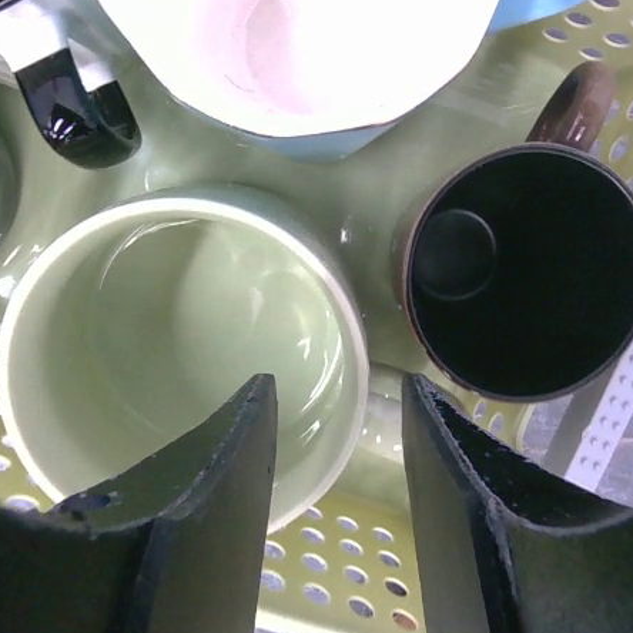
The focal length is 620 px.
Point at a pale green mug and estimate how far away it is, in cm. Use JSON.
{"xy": [186, 297], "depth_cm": 23.2}
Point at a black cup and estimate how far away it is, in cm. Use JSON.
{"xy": [522, 248], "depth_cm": 21.4}
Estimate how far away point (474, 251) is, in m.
0.235
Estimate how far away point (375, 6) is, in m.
0.117
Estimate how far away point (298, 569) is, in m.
0.194
